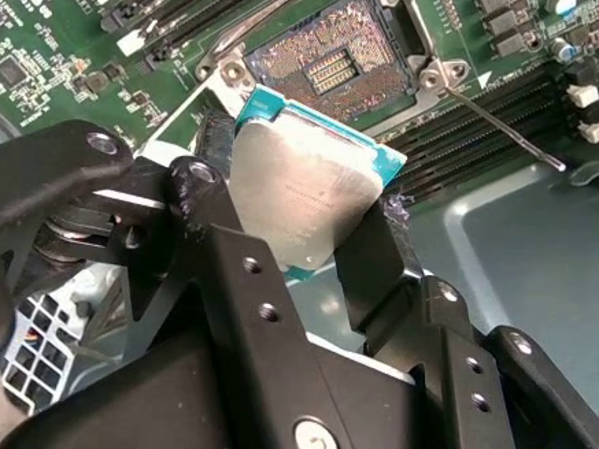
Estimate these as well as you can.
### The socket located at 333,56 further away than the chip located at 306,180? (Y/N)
Y

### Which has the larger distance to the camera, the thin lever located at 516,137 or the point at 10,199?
I'd go with the thin lever located at 516,137.

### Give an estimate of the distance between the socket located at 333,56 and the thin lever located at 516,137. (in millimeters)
My estimate is 94 millimeters.

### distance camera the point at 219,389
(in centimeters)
7.3 centimeters, roughly.

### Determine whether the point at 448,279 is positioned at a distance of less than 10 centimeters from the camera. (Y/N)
N

